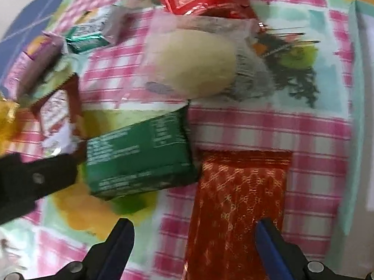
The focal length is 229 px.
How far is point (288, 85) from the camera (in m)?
0.152
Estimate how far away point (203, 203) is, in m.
0.131
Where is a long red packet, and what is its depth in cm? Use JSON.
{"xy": [234, 234], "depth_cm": 12.3}
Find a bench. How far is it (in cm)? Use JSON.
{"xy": [262, 130], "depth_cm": 14.9}
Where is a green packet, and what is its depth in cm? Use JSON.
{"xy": [140, 156], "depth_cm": 13.8}
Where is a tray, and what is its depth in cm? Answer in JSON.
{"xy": [357, 107], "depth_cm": 12.1}
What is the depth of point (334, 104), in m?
0.139
